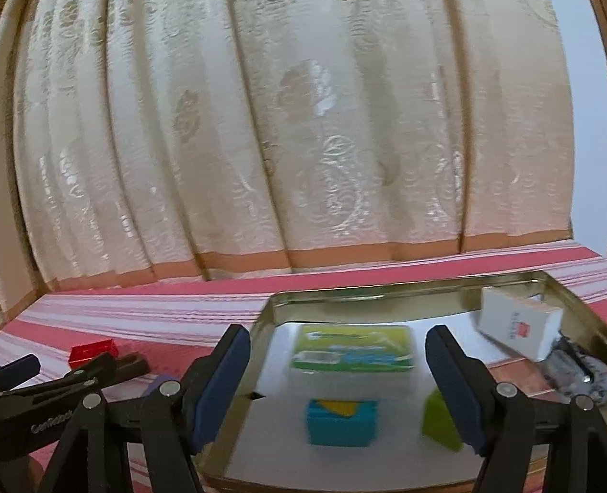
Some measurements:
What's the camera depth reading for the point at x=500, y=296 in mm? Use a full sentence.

By my estimate, the point at x=500, y=296 is 204 millimetres from the camera.

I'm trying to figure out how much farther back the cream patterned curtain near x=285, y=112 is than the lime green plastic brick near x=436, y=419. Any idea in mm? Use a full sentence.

The front-to-back separation from the lime green plastic brick near x=436, y=419 back to the cream patterned curtain near x=285, y=112 is 237 millimetres.

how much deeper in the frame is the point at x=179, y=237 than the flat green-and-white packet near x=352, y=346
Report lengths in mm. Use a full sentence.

The difference in camera distance, the point at x=179, y=237 minus the flat green-and-white packet near x=352, y=346, is 272 millimetres.

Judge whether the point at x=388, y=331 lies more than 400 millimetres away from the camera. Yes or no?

No.

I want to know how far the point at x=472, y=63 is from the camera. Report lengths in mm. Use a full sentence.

The point at x=472, y=63 lies at roughly 297 millimetres from the camera.

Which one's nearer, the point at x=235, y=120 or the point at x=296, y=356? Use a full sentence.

Of the two, the point at x=235, y=120 and the point at x=296, y=356, the one nearest the camera is the point at x=296, y=356.

